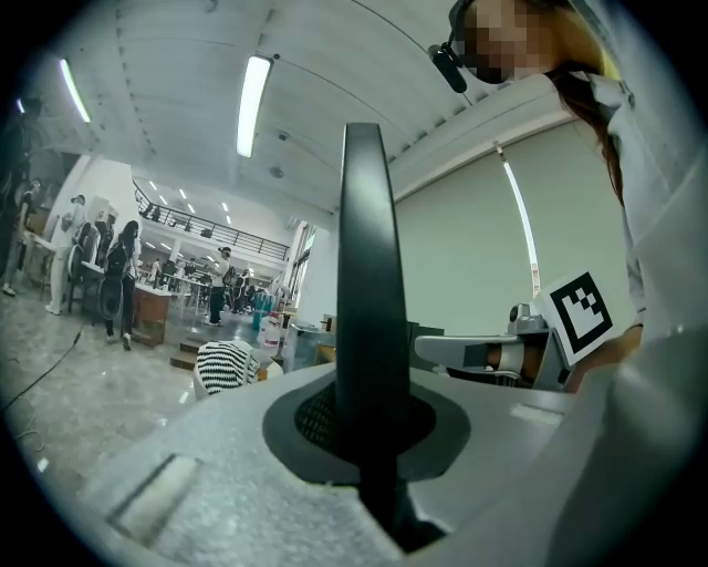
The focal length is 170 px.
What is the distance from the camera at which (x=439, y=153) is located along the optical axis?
1384 mm

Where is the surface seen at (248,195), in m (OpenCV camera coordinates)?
(-1.892, -1.468, 2.446)

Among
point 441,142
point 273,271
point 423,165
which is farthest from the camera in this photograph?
point 273,271

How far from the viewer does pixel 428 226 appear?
1565 millimetres

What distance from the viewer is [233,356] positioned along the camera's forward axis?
1231mm

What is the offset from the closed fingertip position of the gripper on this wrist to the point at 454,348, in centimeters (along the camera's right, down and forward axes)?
(7.8, 0.8, 2.0)

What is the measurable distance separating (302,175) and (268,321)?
2342 millimetres

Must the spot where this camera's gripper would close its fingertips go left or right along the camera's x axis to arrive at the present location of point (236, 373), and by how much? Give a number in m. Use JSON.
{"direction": "left", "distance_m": 1.002}

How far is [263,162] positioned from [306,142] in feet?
2.73

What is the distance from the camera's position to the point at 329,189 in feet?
8.23

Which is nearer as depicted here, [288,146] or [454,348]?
[454,348]

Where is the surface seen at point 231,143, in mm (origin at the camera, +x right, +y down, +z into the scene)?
(-1663, -1812, 1540)

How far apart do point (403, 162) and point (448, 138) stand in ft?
1.88

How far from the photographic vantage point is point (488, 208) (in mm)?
1066

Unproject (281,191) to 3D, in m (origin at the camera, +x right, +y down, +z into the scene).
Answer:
(-1.347, -1.585, 2.650)

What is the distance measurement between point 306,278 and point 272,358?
6.871 feet

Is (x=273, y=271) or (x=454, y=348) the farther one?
(x=273, y=271)

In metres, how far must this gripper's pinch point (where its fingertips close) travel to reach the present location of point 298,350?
1.78

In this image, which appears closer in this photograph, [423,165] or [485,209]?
[485,209]

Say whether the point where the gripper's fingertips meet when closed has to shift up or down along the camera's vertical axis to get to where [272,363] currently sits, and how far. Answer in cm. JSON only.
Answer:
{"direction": "down", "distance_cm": 91.2}

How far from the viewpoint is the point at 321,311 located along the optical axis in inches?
105.14

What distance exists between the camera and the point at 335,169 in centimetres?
207.8

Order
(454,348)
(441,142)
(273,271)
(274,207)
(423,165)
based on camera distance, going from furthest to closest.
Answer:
(273,271) → (274,207) → (423,165) → (441,142) → (454,348)

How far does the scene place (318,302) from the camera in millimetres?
2908

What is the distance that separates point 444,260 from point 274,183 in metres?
2.83

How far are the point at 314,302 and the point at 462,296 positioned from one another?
98.86 inches

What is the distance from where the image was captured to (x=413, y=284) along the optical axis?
157.2 centimetres
